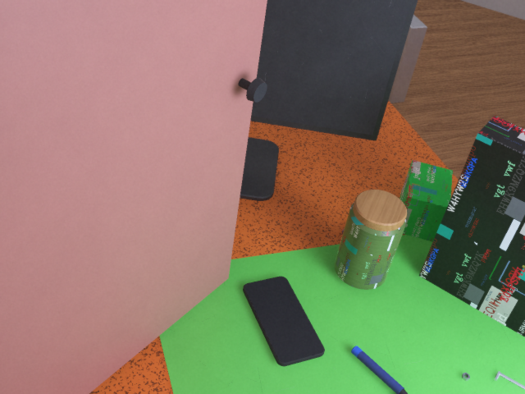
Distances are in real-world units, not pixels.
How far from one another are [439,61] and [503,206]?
2.303m

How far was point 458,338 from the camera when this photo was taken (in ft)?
3.242

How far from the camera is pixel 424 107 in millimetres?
2773

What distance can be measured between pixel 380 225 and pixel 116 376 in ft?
1.342

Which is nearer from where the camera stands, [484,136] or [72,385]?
[72,385]

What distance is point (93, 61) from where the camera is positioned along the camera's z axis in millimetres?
560

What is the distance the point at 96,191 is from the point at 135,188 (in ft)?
0.191

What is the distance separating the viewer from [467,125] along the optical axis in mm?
2711

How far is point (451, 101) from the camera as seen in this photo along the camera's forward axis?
9.301 ft

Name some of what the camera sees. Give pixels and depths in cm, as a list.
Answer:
- phone [283, 321]: 96.1 cm

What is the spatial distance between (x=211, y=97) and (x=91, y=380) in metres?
0.381

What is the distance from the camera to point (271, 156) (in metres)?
1.245

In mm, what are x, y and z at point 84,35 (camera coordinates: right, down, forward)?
(-142, -128, 538)

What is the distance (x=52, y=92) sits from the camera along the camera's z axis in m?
0.540

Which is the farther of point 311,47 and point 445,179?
point 445,179

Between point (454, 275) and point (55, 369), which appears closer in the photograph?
point (55, 369)

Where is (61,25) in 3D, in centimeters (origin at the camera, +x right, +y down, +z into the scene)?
(-15.3, -13.0, 51.4)

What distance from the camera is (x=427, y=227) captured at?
3.680 feet
